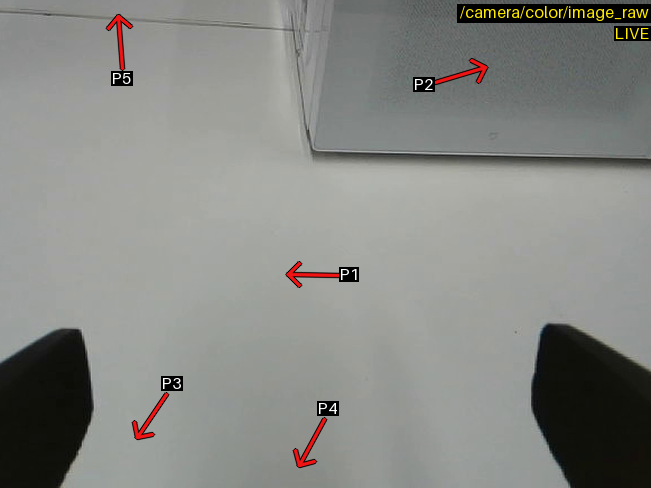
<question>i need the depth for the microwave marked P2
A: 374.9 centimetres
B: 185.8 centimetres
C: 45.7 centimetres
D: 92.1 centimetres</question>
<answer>C</answer>
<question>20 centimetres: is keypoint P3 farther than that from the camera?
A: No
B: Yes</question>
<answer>B</answer>
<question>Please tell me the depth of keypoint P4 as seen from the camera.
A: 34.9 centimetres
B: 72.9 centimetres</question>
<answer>A</answer>
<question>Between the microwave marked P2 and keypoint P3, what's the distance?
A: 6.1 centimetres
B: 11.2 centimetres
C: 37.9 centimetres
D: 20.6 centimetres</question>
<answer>C</answer>
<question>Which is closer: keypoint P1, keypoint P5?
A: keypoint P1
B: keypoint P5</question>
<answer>A</answer>
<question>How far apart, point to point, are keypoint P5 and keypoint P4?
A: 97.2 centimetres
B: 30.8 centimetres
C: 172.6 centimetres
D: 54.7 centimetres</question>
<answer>D</answer>
